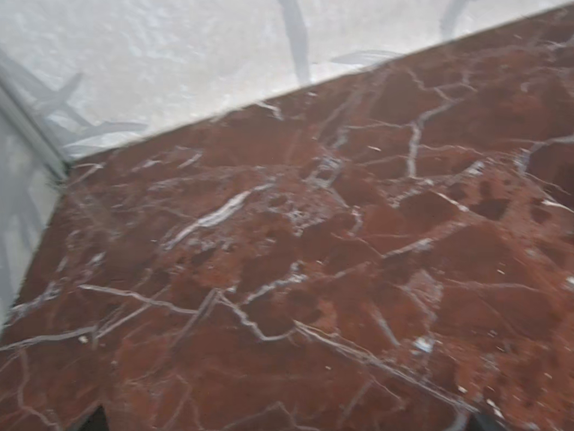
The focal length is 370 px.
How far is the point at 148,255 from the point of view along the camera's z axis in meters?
0.369

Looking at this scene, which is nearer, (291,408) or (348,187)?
(291,408)

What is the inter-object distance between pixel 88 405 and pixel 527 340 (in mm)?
313

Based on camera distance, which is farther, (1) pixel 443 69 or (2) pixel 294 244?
(1) pixel 443 69

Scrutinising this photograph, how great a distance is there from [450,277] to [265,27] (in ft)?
1.251

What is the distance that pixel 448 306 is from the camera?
26.0cm

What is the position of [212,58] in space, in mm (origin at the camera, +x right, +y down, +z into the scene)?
(-102, -200, 508)

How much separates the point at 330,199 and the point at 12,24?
43.9 centimetres

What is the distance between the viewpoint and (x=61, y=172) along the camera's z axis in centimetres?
55.7

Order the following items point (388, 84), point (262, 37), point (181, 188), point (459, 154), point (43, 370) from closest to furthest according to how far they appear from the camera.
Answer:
point (43, 370) → point (459, 154) → point (181, 188) → point (388, 84) → point (262, 37)

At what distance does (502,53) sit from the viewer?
1.443ft

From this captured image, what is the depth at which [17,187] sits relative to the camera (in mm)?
497

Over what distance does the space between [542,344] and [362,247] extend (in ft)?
0.446

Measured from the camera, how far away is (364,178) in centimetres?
36.2

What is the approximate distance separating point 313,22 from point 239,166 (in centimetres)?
21.9

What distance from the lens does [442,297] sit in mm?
265

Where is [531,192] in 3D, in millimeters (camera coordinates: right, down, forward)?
(201, -18, 305)

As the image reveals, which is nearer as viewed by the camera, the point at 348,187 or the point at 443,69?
the point at 348,187

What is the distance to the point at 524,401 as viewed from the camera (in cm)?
21.2

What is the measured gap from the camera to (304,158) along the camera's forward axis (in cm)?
40.7

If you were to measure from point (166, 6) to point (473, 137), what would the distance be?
38.6 centimetres

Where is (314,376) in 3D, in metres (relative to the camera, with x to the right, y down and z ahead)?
(0.019, 0.104, 0.251)

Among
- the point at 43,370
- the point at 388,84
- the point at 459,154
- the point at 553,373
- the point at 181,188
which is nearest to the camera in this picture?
the point at 553,373
